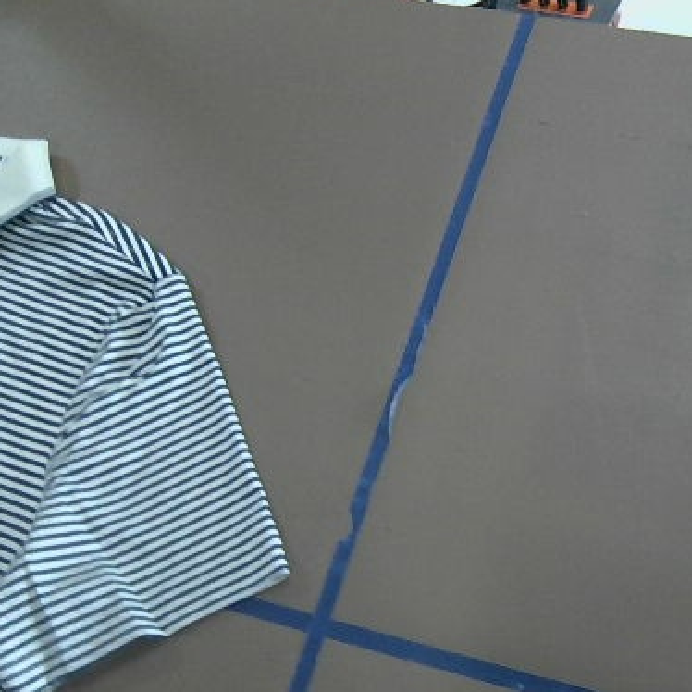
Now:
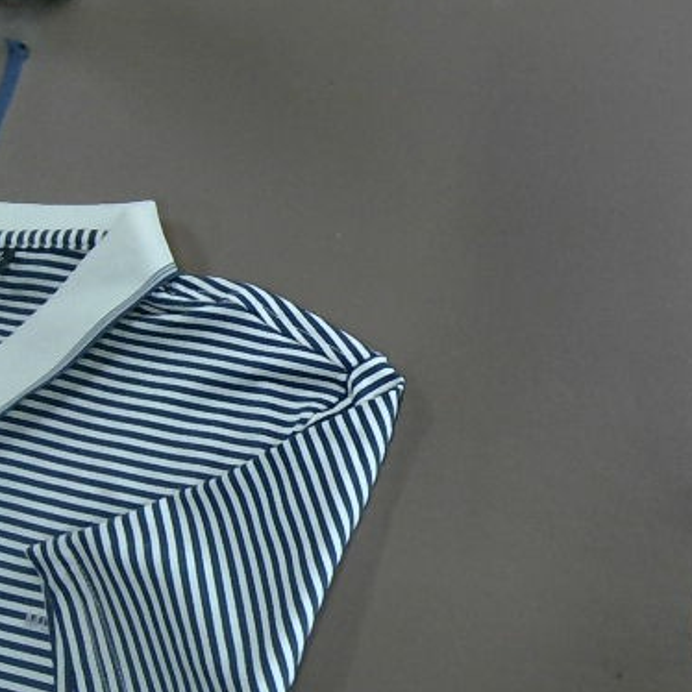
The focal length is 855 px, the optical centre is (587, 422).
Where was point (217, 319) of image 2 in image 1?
[73, 232]
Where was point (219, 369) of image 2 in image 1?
[69, 269]
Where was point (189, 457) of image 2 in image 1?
[38, 330]
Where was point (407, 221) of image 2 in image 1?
[225, 178]
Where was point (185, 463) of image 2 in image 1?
[35, 334]
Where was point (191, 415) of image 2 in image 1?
[45, 300]
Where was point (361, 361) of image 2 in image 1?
[165, 276]
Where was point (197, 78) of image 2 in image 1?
[98, 50]
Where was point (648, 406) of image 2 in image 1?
[359, 334]
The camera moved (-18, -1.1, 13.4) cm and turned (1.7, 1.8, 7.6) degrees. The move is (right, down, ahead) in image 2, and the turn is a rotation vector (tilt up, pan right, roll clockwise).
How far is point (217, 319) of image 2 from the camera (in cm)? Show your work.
Same point in image 1: (73, 232)
Lens distortion: small
With the camera's turn undone = (73, 232) rotated by (-1.7, -1.8, -7.6) degrees = (19, 327)
Parallax in x = 19 - 217 = -198 px
Pixels from centre = 19 - 587 = -568 px
Depth = (focal length * move right - pixels from centre * move ahead) / parallax = (855 * (-18) - (-568) * 13.4) / (-198) = (-15390 - (-7611.2)) / (-198) = -7778.8 / (-198) = 39.3 cm
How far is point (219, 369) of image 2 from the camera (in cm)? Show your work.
Same point in image 1: (69, 269)
Lens distortion: small
With the camera's turn undone = (69, 269) rotated by (-1.7, -1.8, -7.6) degrees = (19, 365)
Parallax in x = 19 - 219 = -200 px
Pixels from centre = 19 - 587 = -568 px
Depth = (focal length * move right - pixels from centre * move ahead) / parallax = (855 * (-18) - (-568) * 13.4) / (-200) = (-15390 - (-7611.2)) / (-200) = -7778.8 / (-200) = 38.9 cm
